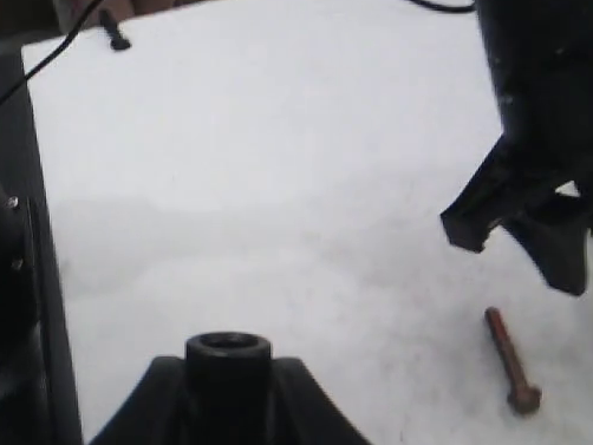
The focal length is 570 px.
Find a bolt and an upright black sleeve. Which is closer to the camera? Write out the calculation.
Bolt: pixel (509, 360), depth ~ 38.2 cm
Upright black sleeve: pixel (226, 418), depth ~ 10.5 cm
Compare the depths: 10.5 < 38.2
Answer: upright black sleeve
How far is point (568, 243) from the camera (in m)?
0.30
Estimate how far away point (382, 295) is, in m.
0.43
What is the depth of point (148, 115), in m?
0.59
